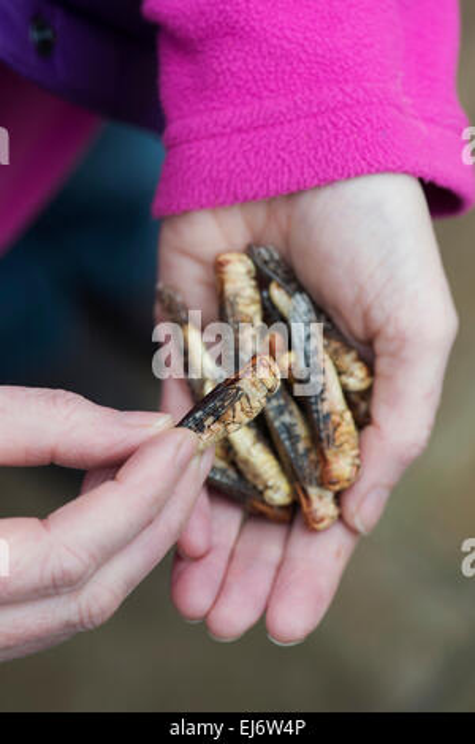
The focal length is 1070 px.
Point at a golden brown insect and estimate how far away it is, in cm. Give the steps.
Location: (325, 399)
Endpoints: (276, 282), (349, 485)
Size in pixels = sqrt((349 - 276)^2 + (485 - 282)^2) = 216 px
Real size ≈ 6.8 cm
Depth = focal length * real size / size in pixels = 1070 * 6.8 / 216 = 33.7 cm
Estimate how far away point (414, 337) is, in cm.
32.7
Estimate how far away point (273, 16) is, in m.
0.310
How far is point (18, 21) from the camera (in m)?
0.316
